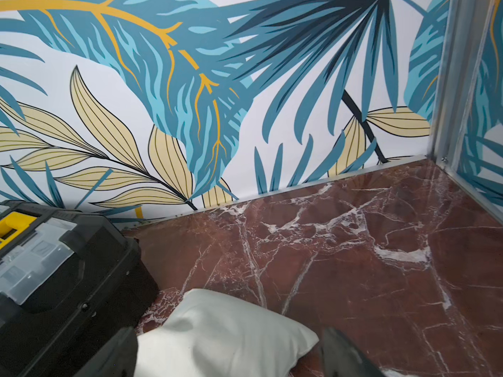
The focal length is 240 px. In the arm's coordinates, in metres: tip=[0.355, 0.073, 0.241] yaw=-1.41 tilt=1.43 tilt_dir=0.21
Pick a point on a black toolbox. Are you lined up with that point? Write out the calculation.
Black toolbox: pixel (32, 289)
Where the gripper would land if it went straight down: below the picture
Offset right in the picture ≈ -0.255 m
Offset up in the picture ≈ 0.119 m
Picture right, in the arm's axes = (cos(yaw), sin(yaw)) = (cos(-1.41), sin(-1.41)) = (0.160, -0.987)
Picture up, in the arm's axes = (-sin(yaw), cos(yaw)) = (0.987, 0.160)
Move = offset right * picture right + offset up * picture up = -0.255 * (0.160, -0.987) + 0.119 * (0.987, 0.160) = (0.077, 0.271) m
Target = tip + move = (0.355, 0.073) + (0.077, 0.271) = (0.432, 0.344) m
Length of the move = sqrt(0.077^2 + 0.271^2) = 0.282 m
Lined up (within 0.02 m)? 0.282 >= 0.02, so no
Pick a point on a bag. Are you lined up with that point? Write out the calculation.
Bag: pixel (216, 364)
Where the gripper would land if it went straight down: below the picture
Offset right in the picture ≈ -0.058 m
Offset up in the picture ≈ 0.054 m
Picture right, in the arm's axes = (cos(yaw), sin(yaw)) = (cos(-1.41), sin(-1.41)) = (0.160, -0.987)
Picture up, in the arm's axes = (-sin(yaw), cos(yaw)) = (0.987, 0.160)
Move = offset right * picture right + offset up * picture up = -0.058 * (0.160, -0.987) + 0.054 * (0.987, 0.160) = (0.044, 0.066) m
Target = tip + move = (0.355, 0.073) + (0.044, 0.066) = (0.399, 0.139) m
Length of the move = sqrt(0.044^2 + 0.066^2) = 0.079 m
Lined up (within 0.02 m)? 0.079 >= 0.02, so no
